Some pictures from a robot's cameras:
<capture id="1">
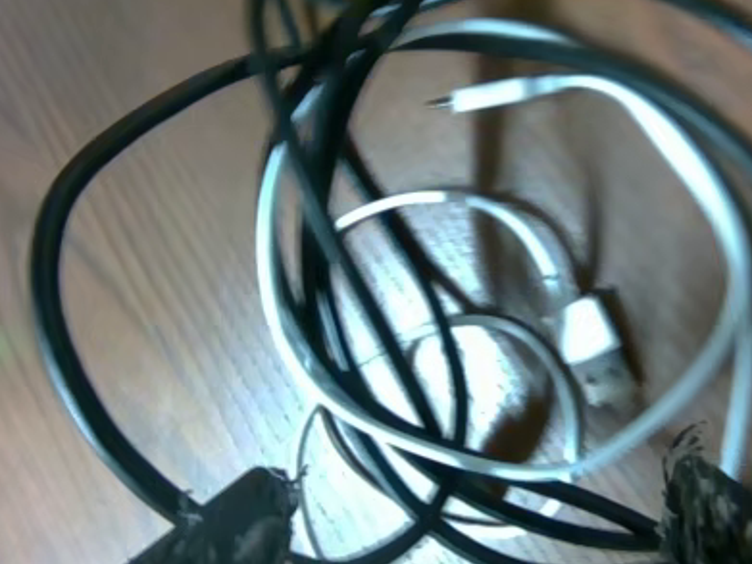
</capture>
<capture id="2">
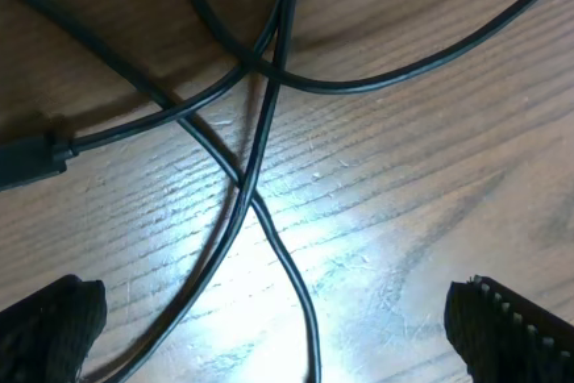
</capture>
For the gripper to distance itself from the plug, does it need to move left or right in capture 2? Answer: Right.
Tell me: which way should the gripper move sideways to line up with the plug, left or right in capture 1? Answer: Right.
